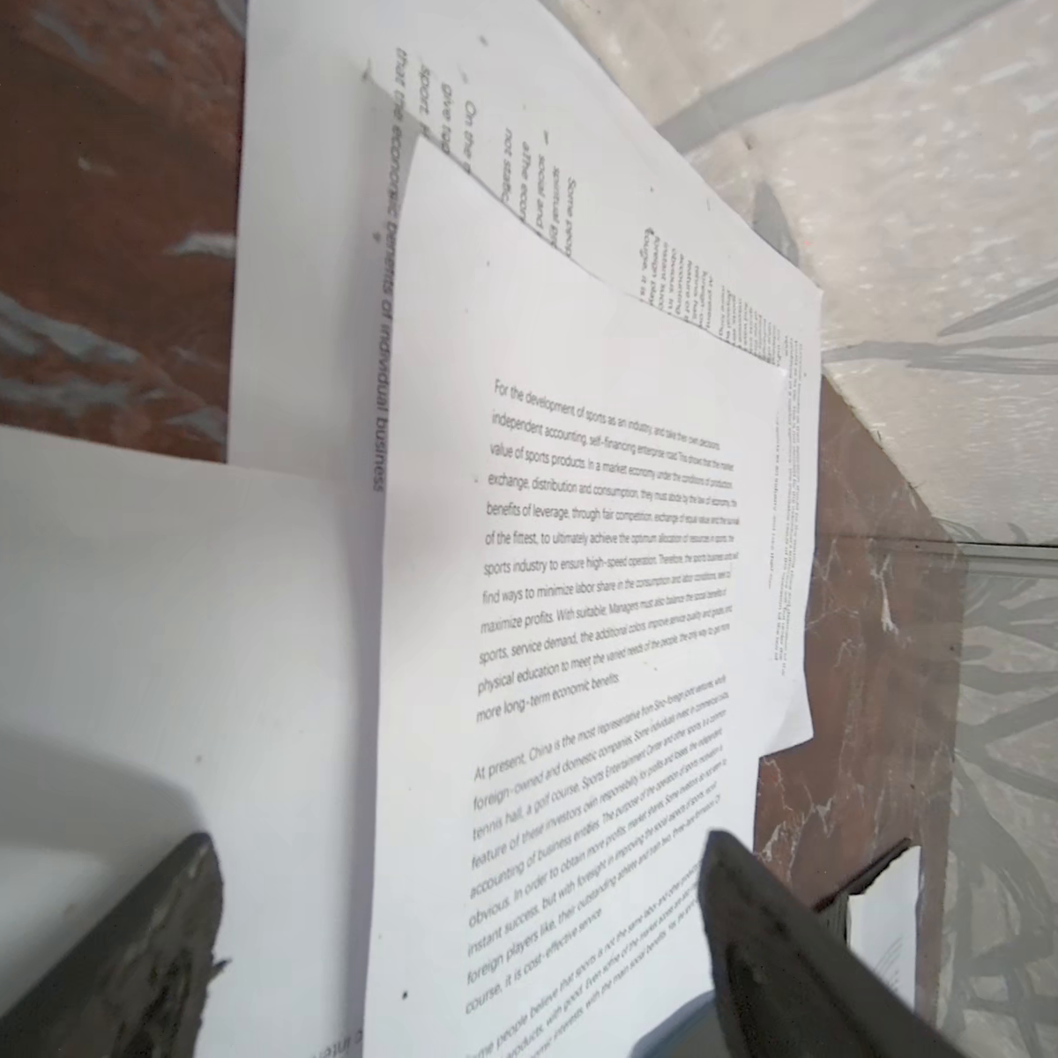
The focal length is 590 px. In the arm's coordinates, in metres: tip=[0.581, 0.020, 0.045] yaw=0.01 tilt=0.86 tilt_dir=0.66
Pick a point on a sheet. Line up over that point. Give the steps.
Sheet: at (576, 651)
Spot straight below the gripper: (357, 813)
Error right in the image ≈ 0.071 m
Error up in the image ≈ 0.019 m
Image right, in the arm's axes = (cos(yaw), sin(yaw)) = (cos(0.01), sin(0.01)) = (1.000, 0.010)
Image up, in the arm's axes = (-sin(yaw), cos(yaw)) = (-0.010, 1.000)
Move = error right × image right + error up × image up = 0.071 × (1.000, 0.010) + 0.019 × (-0.010, 1.000) = (0.071, 0.020) m
Goal = tip + move = (0.581, 0.020) + (0.071, 0.020) = (0.652, 0.040) m
Length of the move = √(0.071² + 0.020²) = 0.074 m
Lined up before the move (within 0.02 m)? 0.074 ≥ 0.02, so no
